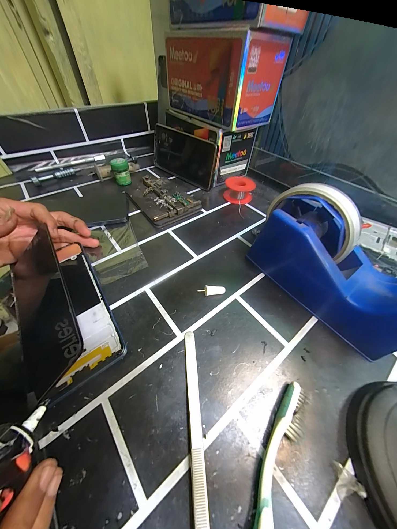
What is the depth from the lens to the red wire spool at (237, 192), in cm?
32.7
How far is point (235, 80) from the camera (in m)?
0.256
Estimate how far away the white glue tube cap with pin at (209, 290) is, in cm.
20.1
